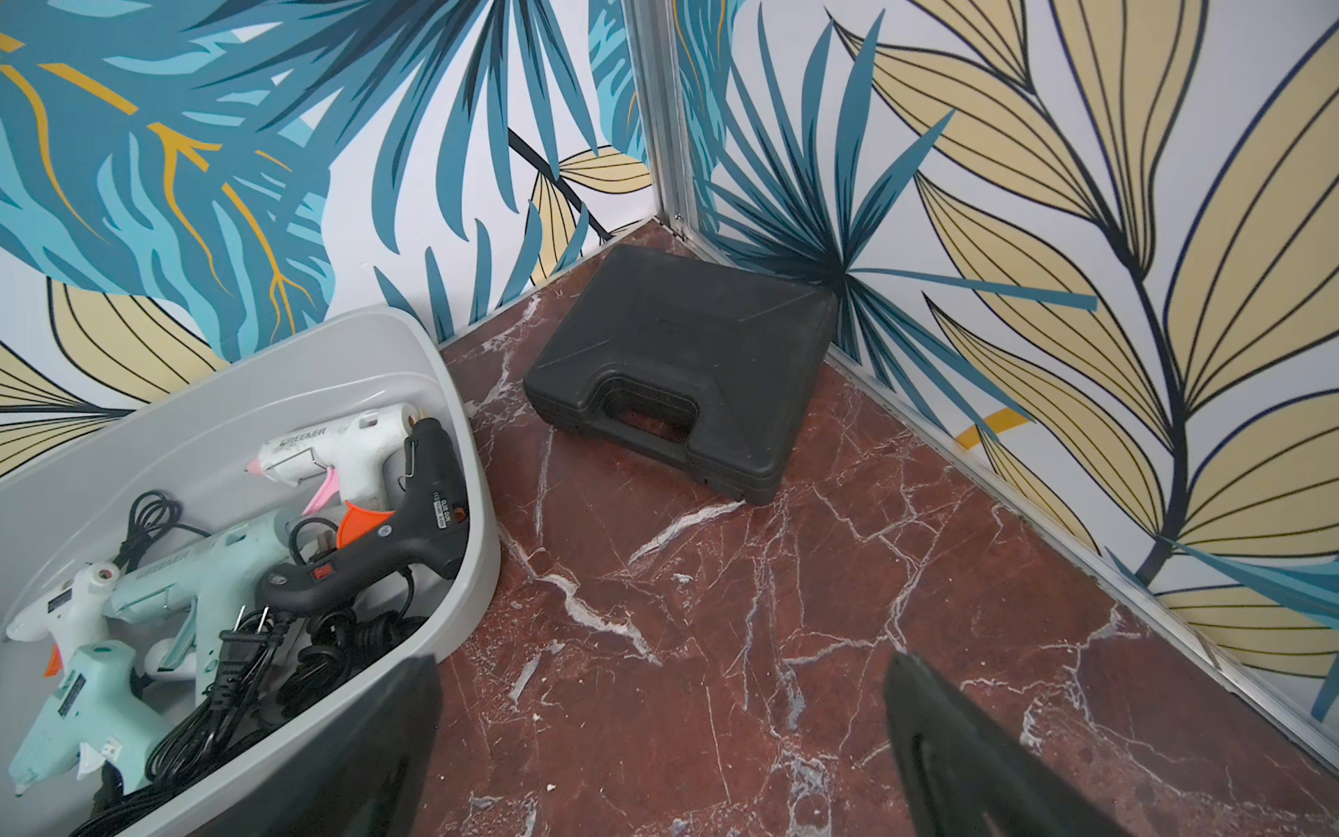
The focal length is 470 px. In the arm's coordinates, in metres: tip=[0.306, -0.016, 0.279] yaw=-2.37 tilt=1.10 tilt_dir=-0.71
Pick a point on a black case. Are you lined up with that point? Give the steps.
Black case: pixel (685, 341)
Going straight down, the gripper lands at: (729, 748)
Gap right in the image ≈ -0.012 m
Gap up in the image ≈ 0.269 m
Image right, in the arm's axes = (cos(yaw), sin(yaw)) = (cos(-2.37), sin(-2.37)) = (-0.717, -0.697)
Image up, in the arm's axes = (-sin(yaw), cos(yaw)) = (0.697, -0.717)
Move = gap right × image right + gap up × image up = -0.012 × (-0.717, -0.697) + 0.269 × (0.697, -0.717) = (0.196, -0.185) m
Goal = tip + move = (0.306, -0.016) + (0.196, -0.185) = (0.502, -0.201) m
Distance to move = √(0.196² + (-0.185)²) = 0.270 m
Lined up (within 0.02 m)? 0.270 ≥ 0.02, so no
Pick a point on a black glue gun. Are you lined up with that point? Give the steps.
Black glue gun: pixel (420, 533)
Going straight down, the gripper lands at: (729, 748)
Gap right in the image ≈ -0.229 m
Gap up in the image ≈ 0.128 m
Image right, in the arm's axes = (cos(yaw), sin(yaw)) = (cos(-2.37), sin(-2.37)) = (-0.717, -0.697)
Image up, in the arm's axes = (-sin(yaw), cos(yaw)) = (0.697, -0.717)
Move = gap right × image right + gap up × image up = -0.229 × (-0.717, -0.697) + 0.128 × (0.697, -0.717) = (0.253, 0.068) m
Goal = tip + move = (0.306, -0.016) + (0.253, 0.068) = (0.559, 0.052) m
Distance to move = √(0.253² + 0.068²) = 0.262 m
Lined up (within 0.02 m)? 0.262 ≥ 0.02, so no
